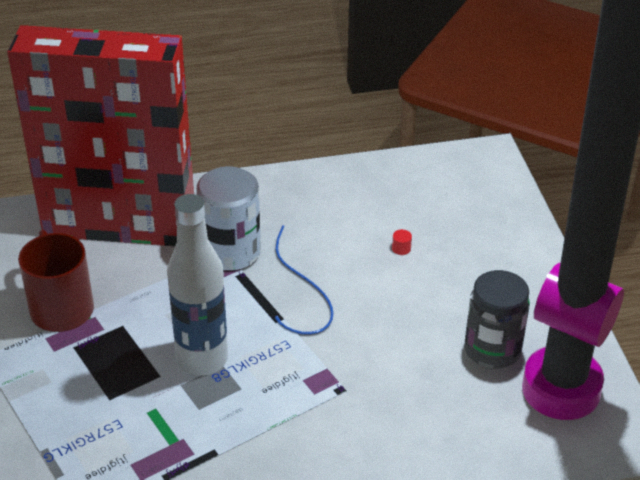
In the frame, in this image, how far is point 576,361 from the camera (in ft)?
4.415

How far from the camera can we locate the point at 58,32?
1436mm

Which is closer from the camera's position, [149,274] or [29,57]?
[29,57]

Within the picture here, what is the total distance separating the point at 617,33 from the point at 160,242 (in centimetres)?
71.7

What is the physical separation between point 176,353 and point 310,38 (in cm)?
194.6

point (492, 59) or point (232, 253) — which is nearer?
point (232, 253)

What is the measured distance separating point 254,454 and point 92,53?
475 millimetres

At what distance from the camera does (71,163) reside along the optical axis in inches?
59.48

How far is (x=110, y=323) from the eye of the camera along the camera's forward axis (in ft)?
4.881

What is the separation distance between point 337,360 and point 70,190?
389 millimetres

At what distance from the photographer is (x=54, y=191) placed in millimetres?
1544

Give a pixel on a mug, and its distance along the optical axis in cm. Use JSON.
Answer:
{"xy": [59, 293], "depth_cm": 143.6}

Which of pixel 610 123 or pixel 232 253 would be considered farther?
pixel 232 253

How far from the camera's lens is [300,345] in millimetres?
1464

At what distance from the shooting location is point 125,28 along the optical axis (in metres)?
3.288

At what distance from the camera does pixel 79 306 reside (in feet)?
4.809

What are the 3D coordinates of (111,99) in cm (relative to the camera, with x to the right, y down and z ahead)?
(-23.6, -15.9, 143.9)

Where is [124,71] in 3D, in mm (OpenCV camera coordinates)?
(-217, -187, 1411)
